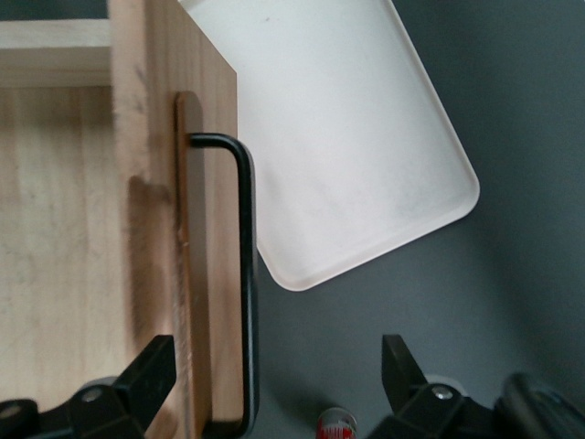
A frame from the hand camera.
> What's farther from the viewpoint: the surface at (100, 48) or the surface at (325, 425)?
the surface at (325, 425)
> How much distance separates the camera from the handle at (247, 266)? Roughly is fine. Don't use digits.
one hundred seventy-three millimetres
